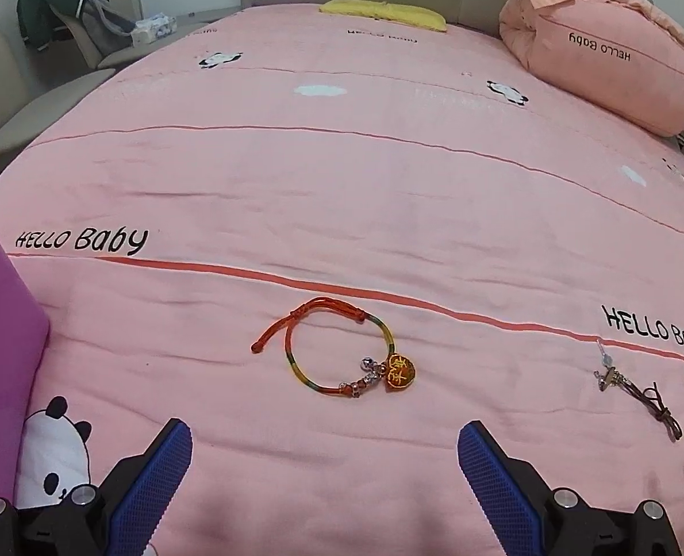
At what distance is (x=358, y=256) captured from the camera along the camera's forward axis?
0.857 ft

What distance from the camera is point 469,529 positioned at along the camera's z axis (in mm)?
142

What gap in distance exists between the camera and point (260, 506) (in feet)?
0.48

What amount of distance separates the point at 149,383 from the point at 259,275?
0.341ft

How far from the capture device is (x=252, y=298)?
8.99 inches

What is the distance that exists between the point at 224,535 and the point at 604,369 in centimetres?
28.5

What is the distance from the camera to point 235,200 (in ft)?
0.97

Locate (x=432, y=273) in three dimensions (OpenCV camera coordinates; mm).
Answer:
(67, -4, 257)

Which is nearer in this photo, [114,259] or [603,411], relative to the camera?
[603,411]

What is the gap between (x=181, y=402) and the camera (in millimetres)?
178

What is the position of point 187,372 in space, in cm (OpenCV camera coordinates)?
(-9.2, 5.4, 19.0)

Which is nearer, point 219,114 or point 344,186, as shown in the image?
point 344,186

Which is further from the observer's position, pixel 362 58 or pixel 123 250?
pixel 362 58

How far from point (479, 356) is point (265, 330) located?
0.460 ft

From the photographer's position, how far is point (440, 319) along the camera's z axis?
0.23m

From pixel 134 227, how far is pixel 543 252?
1.201ft

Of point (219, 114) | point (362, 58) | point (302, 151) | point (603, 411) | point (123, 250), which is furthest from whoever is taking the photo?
point (362, 58)

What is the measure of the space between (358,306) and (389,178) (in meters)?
0.16

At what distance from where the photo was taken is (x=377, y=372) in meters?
0.20

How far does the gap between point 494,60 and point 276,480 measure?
1121 millimetres

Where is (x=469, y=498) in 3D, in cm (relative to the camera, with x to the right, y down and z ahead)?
(7.1, 11.6, 15.4)

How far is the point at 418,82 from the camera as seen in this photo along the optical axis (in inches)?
21.79

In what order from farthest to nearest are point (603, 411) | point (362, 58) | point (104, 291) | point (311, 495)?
1. point (362, 58)
2. point (104, 291)
3. point (603, 411)
4. point (311, 495)
